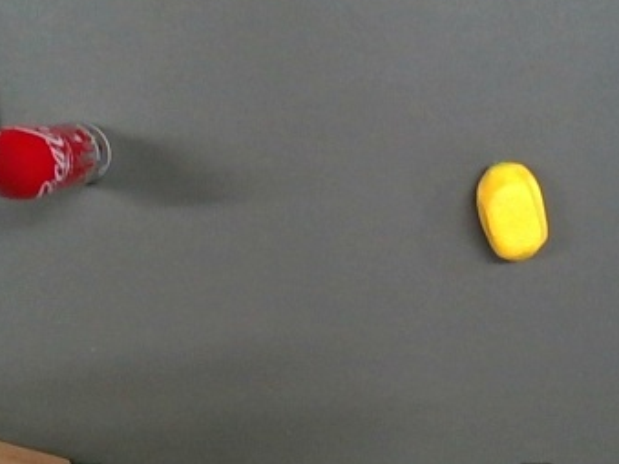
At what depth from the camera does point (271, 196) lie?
60.6 centimetres

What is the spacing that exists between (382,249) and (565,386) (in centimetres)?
20.7

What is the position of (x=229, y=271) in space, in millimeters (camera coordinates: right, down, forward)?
(-69, 34, 620)

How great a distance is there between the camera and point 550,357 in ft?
2.014

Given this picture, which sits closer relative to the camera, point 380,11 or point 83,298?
point 380,11

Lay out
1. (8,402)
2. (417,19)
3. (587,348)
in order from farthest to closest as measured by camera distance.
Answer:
1. (8,402)
2. (587,348)
3. (417,19)

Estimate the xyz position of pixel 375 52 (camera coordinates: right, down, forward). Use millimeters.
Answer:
(55, -149, 580)

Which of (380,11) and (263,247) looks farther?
(263,247)

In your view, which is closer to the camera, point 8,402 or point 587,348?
point 587,348

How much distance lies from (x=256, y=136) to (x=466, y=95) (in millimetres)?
179

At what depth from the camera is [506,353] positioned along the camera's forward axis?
0.616 metres

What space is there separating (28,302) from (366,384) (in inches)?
12.18

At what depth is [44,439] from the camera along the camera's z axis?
658 millimetres

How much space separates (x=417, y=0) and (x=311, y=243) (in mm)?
221

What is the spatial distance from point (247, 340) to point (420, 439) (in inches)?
7.15

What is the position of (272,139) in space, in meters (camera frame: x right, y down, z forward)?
(-0.030, -0.078, 0.598)

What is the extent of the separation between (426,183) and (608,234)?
0.539 ft

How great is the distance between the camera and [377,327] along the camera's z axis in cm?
61.9

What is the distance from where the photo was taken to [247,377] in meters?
0.635

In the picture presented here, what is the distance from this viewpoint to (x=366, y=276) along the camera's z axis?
0.612 m

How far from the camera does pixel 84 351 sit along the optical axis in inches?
25.25

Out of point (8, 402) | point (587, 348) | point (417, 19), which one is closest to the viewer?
point (417, 19)

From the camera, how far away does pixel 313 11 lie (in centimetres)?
57.8
